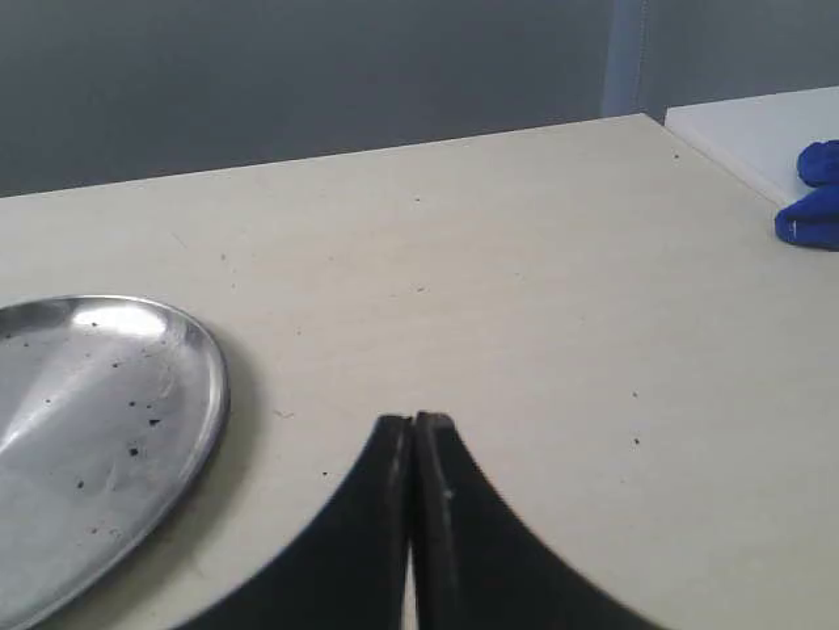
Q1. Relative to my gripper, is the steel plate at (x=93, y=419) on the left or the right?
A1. Left, no doubt.

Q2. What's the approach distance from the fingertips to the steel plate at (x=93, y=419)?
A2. Roughly 8.8 inches.

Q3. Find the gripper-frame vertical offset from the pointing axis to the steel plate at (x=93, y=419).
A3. It's 5.0 inches down in the gripper's frame.

